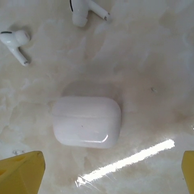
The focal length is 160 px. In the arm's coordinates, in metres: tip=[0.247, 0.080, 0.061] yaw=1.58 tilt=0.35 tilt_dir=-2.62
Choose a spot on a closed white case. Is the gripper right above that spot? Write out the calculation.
Closed white case: at (86, 121)
Where the gripper would land: (123, 129)
Error right in the image: about -0.030 m
Error up in the image: about 0.009 m
Image right, in the arm's axes = (cos(yaw), sin(yaw)) = (cos(1.58), sin(1.58)) = (-0.009, 1.000)
Image up, in the arm's axes = (-sin(yaw), cos(yaw)) = (-1.000, -0.009)
Move = error right * image right + error up * image up = -0.030 * (-0.009, 1.000) + 0.009 * (-1.000, -0.009) = (-0.009, -0.030) m
Target = tip + move = (0.247, 0.080) + (-0.009, -0.030) = (0.238, 0.050) m
Distance to move = sqrt((-0.009)^2 + (-0.030)^2) = 0.031 m
Lined up (within 0.02 m)? 0.031 >= 0.02, so no
